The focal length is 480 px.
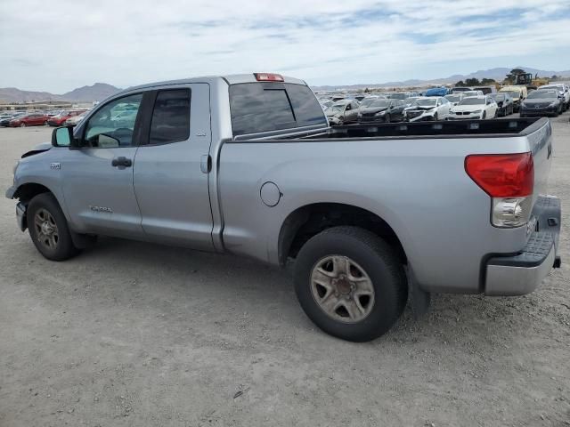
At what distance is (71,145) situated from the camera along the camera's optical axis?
4.82 meters

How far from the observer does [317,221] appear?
3701mm

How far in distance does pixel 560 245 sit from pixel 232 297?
138 inches

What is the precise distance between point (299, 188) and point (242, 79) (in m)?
1.35

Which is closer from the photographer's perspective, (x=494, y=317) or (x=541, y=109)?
(x=494, y=317)

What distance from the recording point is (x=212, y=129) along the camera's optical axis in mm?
3828

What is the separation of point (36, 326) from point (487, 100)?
81.6 ft

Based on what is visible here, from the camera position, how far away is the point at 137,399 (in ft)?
9.37

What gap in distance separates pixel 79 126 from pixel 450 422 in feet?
13.7

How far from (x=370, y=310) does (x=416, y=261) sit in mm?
488

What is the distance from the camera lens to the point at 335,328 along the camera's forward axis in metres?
3.40

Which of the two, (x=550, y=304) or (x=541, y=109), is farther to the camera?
(x=541, y=109)

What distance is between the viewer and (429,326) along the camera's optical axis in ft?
11.8

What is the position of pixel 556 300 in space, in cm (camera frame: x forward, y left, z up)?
(389, -220, -70)

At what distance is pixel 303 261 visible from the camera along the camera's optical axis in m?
3.41

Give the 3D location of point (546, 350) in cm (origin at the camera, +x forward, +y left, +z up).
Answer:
(318, -173, -91)

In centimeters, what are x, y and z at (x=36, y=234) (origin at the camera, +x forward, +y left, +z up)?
(544, 282, -24)

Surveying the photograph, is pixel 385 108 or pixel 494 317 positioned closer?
pixel 494 317

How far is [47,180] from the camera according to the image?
199 inches

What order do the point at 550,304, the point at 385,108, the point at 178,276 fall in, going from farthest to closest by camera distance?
the point at 385,108 > the point at 178,276 > the point at 550,304

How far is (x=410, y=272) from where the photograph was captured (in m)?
3.15

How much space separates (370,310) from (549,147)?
1845 millimetres

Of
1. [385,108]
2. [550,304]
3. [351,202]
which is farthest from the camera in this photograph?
[385,108]
